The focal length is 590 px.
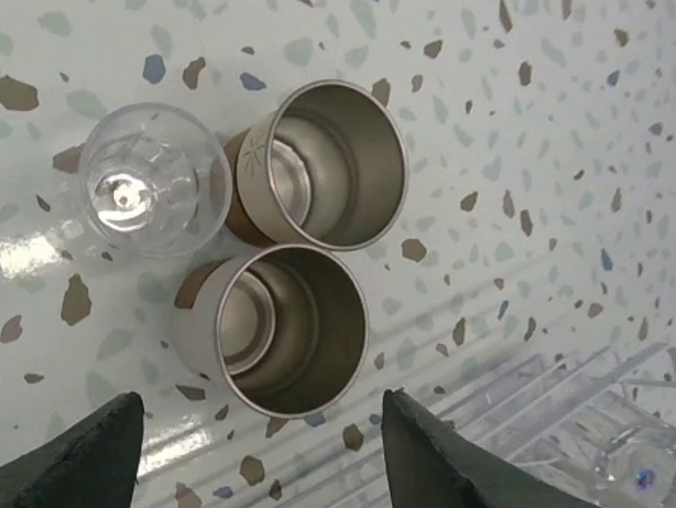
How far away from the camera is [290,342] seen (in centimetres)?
32.0

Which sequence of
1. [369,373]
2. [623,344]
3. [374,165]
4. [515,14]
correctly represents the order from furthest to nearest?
[623,344] → [515,14] → [369,373] → [374,165]

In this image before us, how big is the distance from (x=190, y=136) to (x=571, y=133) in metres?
0.350

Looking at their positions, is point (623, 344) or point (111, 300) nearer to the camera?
point (111, 300)

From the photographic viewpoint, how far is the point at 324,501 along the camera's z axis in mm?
358

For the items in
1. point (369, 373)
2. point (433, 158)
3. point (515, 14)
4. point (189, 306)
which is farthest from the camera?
point (515, 14)

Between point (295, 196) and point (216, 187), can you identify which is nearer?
point (216, 187)

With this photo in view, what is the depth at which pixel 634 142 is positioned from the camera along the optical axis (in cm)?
54.6

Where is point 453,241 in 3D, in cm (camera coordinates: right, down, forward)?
(8.0, -0.8, 42.4)

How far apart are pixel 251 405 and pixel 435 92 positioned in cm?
26.8

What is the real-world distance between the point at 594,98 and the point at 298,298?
0.343 m

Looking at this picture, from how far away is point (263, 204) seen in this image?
0.271 m

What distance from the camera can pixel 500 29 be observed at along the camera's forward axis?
18.03 inches

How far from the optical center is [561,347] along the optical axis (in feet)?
1.586

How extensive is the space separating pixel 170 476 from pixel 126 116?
0.187 metres

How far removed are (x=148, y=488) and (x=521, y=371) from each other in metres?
0.290

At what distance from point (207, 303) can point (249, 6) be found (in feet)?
0.613

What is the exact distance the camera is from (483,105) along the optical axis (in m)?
0.445

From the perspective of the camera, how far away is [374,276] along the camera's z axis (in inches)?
15.19

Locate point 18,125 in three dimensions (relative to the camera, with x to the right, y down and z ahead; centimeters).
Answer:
(-15.2, -6.1, 27.7)

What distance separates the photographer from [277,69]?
354mm

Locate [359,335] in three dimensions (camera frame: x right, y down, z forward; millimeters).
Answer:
(10, 39, 279)
